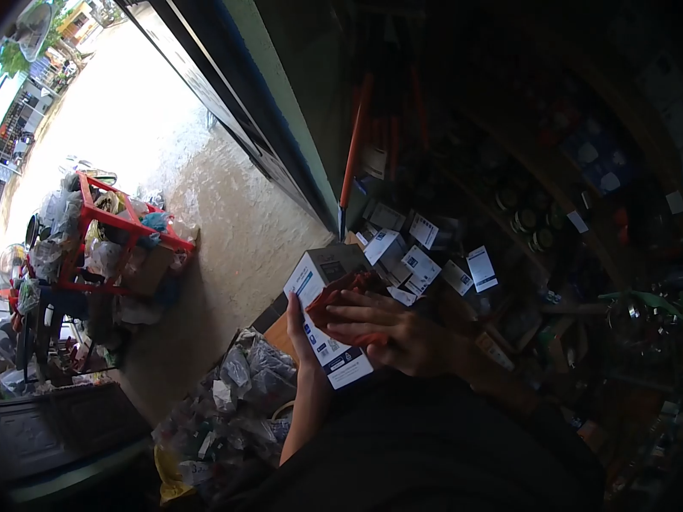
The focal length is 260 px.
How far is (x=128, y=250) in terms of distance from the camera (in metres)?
1.050

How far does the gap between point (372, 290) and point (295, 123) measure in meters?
0.364

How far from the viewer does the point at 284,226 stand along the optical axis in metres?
1.551

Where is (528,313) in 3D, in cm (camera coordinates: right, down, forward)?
(90.1, 26.9, 100.5)

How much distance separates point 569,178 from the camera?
458 mm

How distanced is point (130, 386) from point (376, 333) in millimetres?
2355

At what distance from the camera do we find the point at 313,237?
1.500m

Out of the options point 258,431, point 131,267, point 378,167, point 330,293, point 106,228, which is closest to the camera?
point 330,293

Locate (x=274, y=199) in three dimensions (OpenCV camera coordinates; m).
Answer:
(-0.420, -0.353, 1.577)

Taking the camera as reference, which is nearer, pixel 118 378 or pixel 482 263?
pixel 482 263

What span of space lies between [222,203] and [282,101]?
1.380 m

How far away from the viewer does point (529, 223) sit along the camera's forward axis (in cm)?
75.6

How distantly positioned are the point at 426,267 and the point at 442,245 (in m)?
0.129

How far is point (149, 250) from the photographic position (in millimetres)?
1169

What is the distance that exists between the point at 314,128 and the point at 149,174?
2.073m

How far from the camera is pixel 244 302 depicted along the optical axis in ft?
4.909

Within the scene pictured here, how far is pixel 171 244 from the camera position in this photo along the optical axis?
1.348 meters

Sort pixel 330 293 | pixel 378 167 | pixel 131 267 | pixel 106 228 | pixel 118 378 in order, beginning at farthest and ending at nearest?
pixel 118 378
pixel 131 267
pixel 106 228
pixel 378 167
pixel 330 293

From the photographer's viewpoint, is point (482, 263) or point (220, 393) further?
point (220, 393)

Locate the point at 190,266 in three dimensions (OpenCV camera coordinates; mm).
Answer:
(-977, 64, 1493)

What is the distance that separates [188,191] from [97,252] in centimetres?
89.8

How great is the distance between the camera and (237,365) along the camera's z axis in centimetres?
117.3

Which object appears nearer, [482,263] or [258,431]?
[482,263]
